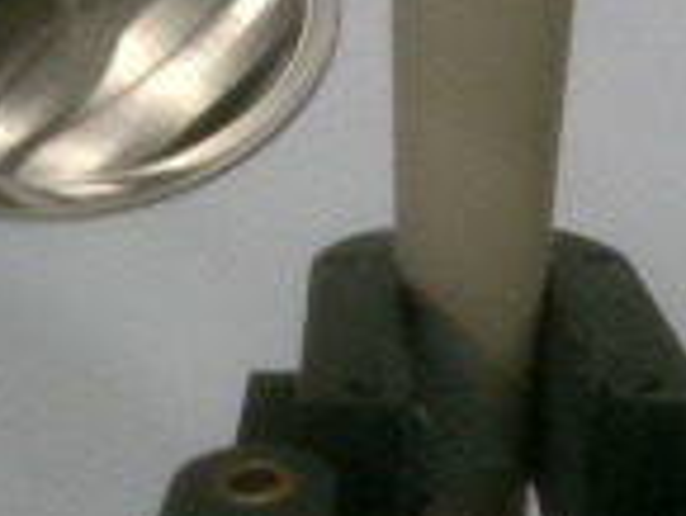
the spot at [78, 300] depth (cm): 25.4
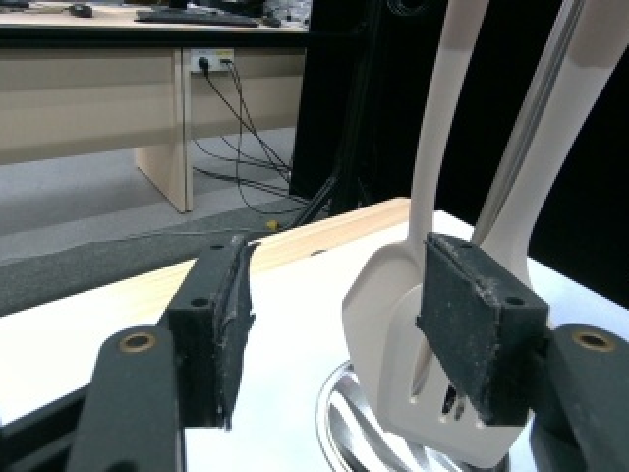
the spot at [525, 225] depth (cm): 18.2
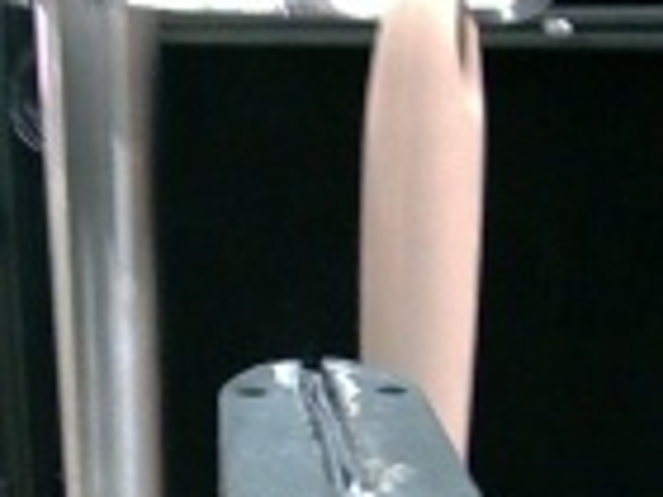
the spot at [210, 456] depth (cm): 142.5
